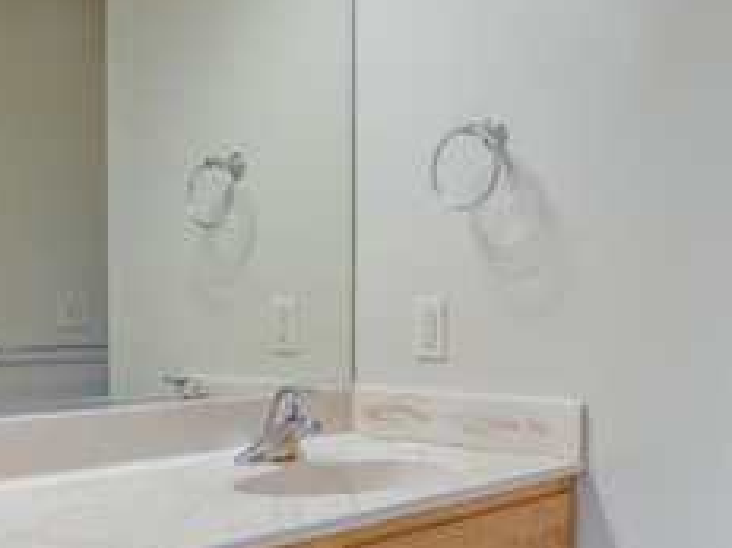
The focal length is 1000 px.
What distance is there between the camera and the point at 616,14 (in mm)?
1744

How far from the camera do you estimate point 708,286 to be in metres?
1.61

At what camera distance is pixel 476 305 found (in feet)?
6.31

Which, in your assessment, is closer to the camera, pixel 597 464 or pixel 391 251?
pixel 597 464

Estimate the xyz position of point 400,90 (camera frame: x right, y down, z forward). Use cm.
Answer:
(8, -37, 205)

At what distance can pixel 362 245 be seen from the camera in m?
2.11

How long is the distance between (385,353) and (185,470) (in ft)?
1.67

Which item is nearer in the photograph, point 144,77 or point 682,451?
point 682,451

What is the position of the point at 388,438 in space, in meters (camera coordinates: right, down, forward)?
(0.05, 0.34, 2.04)

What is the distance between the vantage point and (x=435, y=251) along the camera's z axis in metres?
1.99

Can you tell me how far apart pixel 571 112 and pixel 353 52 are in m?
0.55

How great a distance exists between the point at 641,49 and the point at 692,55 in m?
0.09

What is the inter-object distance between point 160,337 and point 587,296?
2.67 ft

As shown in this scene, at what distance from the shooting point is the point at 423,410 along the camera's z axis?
199cm

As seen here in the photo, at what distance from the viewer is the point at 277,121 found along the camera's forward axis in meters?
2.12

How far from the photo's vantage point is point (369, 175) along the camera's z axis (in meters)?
2.11

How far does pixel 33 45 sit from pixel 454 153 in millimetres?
778

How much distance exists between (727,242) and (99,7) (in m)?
1.17

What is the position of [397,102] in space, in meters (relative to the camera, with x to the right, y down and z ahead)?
(0.07, -0.34, 2.06)

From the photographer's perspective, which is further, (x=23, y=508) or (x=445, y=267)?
(x=445, y=267)

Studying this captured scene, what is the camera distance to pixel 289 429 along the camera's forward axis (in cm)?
186

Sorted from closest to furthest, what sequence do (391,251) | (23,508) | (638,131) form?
1. (23,508)
2. (638,131)
3. (391,251)

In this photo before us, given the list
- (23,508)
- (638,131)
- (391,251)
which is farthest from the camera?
(391,251)
